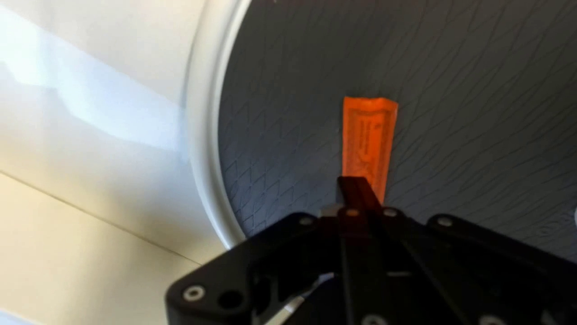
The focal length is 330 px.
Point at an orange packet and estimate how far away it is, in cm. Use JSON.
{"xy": [369, 113], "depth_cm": 16.5}
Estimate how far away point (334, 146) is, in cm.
19.0
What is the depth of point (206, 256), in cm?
33.6
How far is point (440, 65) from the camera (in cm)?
15.0
